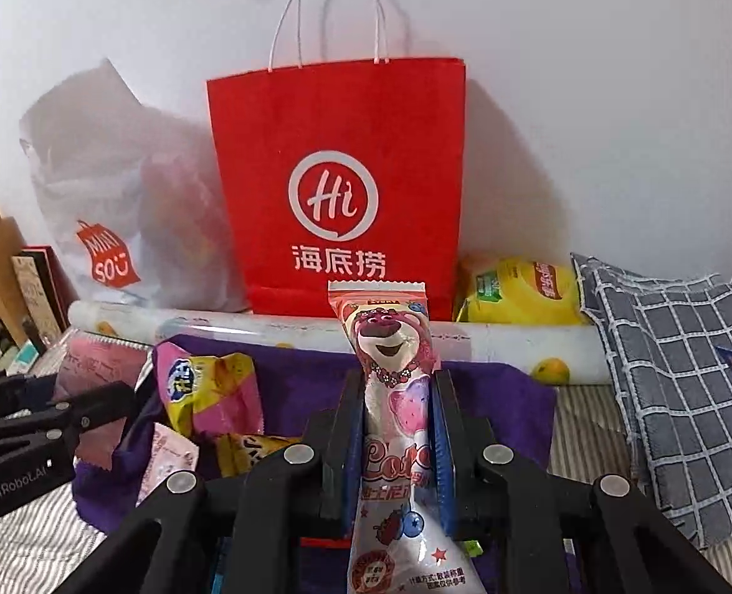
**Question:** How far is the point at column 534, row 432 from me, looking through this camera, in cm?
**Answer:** Looks like 26.6 cm.

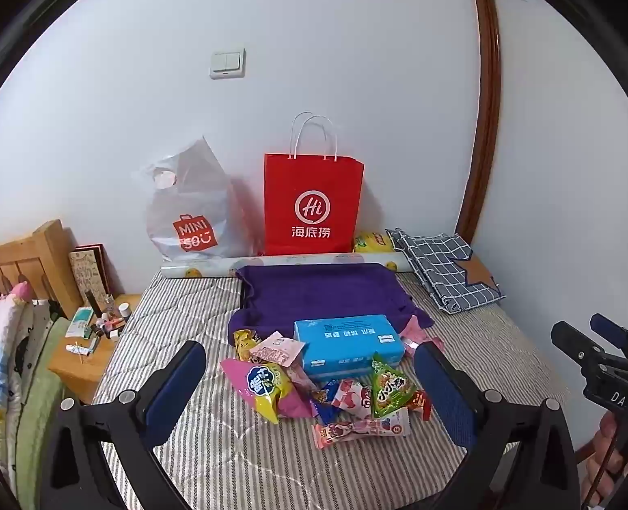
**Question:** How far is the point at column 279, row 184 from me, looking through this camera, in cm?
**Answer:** Looks like 55.4 cm.

